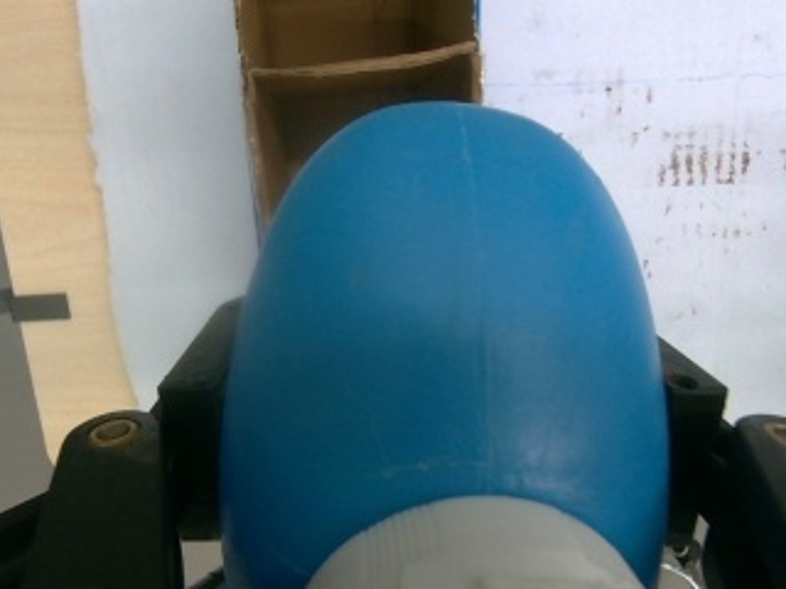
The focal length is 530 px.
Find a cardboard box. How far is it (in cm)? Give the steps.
Pixel: (347, 79)
Opposite edges: (246, 117), (479, 95)
Span in pixels = sqrt((479 - 246)^2 + (117 - 95)^2) = 234 px
Physical span: about 10.3 cm
Distance = focal length * physical span / span in pixels = 530 * 10.3 / 234 = 23.3 cm
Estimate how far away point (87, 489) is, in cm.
6.1
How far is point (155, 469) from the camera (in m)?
0.07
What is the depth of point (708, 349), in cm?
46.0
